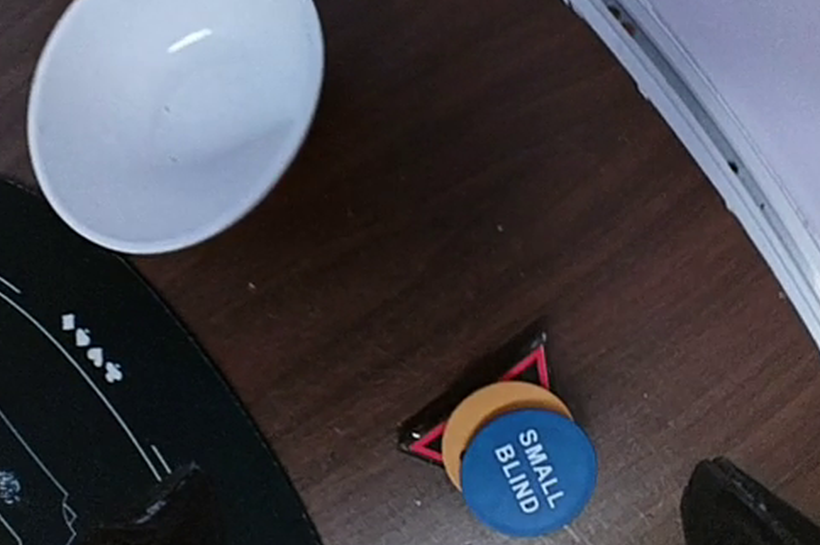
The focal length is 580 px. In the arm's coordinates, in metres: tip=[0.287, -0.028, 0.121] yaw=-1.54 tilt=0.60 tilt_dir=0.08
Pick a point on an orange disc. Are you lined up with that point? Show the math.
Orange disc: pixel (497, 400)
Spot straight below the gripper: (461, 409)
Gap right in the image ~ 0.013 m
Gap up in the image ~ 0.003 m
Image right, in the arm's axes = (cos(yaw), sin(yaw)) = (cos(-1.54), sin(-1.54)) = (0.031, -1.000)
Image up, in the arm's axes = (-sin(yaw), cos(yaw)) = (1.000, 0.031)
Move = gap right * image right + gap up * image up = 0.013 * (0.031, -1.000) + 0.003 * (1.000, 0.031) = (0.003, -0.013) m
Goal = tip + move = (0.287, -0.028) + (0.003, -0.013) = (0.290, -0.041) m
Distance to move = sqrt(0.003**2 + (-0.013)**2) = 0.013 m
Lined up (within 0.02 m)? 0.013 < 0.02, so yes
